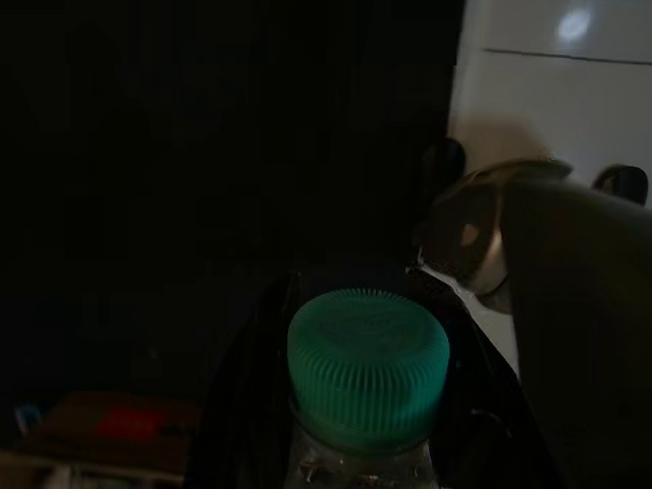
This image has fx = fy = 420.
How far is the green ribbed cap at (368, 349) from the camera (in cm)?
7.2
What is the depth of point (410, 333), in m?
0.071
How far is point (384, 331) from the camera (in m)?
0.071
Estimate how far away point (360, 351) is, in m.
0.067
